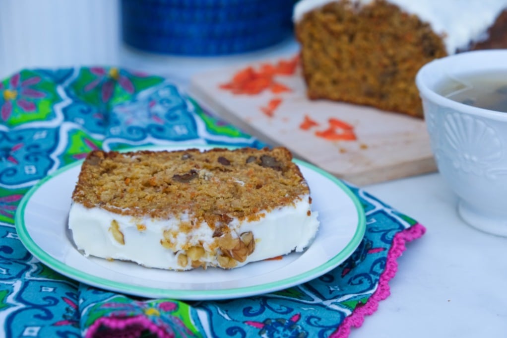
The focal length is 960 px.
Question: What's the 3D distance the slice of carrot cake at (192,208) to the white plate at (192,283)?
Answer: Around 3.4 cm.

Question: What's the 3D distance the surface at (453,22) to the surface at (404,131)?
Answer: Around 8.2 cm.

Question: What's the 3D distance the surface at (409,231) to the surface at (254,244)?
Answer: Around 10.2 cm.

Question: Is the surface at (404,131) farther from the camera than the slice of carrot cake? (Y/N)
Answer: Y

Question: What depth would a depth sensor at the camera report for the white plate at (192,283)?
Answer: That's 44.1 cm.

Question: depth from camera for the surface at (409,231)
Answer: The depth is 50.7 cm.

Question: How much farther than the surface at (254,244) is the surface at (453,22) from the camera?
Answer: Estimated 20.3 cm.

